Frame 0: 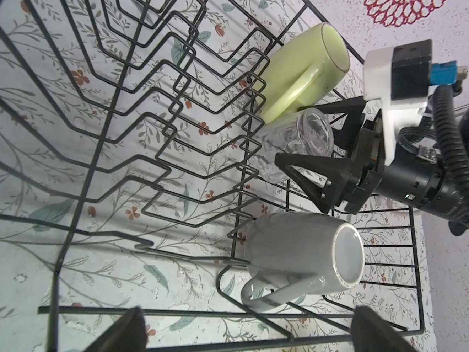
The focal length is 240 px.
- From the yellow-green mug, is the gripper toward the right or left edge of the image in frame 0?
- Left
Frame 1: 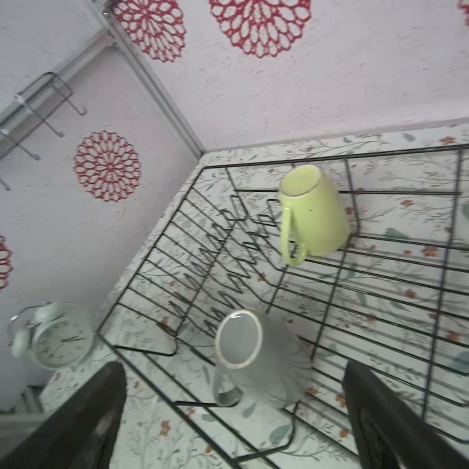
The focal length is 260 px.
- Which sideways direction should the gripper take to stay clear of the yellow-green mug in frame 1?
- Left
